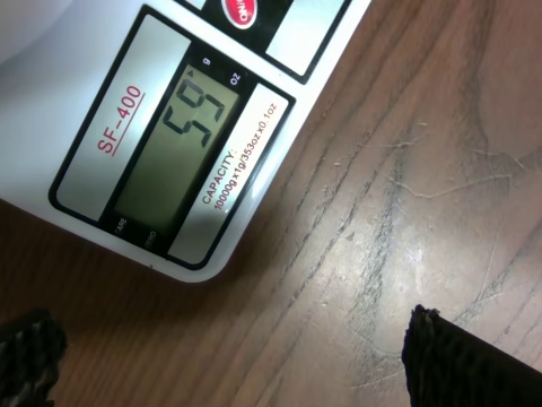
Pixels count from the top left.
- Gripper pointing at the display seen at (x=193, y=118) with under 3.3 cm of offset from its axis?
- no
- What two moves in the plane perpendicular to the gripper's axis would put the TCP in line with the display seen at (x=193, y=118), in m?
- left by 0.01 m / up by 0.04 m
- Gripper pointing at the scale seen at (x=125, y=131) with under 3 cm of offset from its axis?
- no
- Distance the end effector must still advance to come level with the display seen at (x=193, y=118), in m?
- 0.05 m
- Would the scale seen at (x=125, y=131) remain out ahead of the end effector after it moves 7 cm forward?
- no
